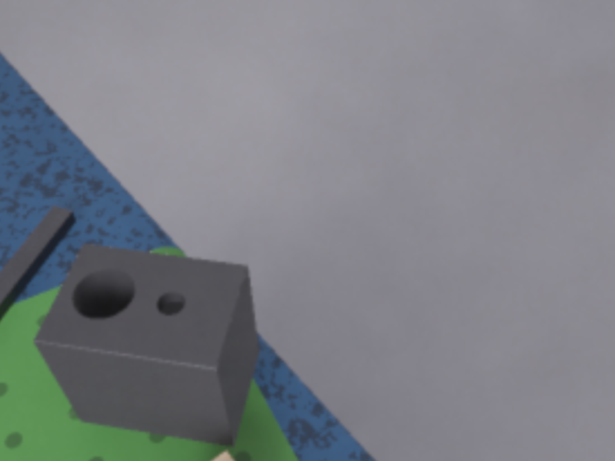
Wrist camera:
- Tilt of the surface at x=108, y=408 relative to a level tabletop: 90 deg
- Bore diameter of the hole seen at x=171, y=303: 1.2 centimeters
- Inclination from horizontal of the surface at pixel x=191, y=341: 0 deg
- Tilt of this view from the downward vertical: 41 deg
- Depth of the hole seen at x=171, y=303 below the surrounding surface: 0.7 centimeters
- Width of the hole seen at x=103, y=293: 2.6 centimeters
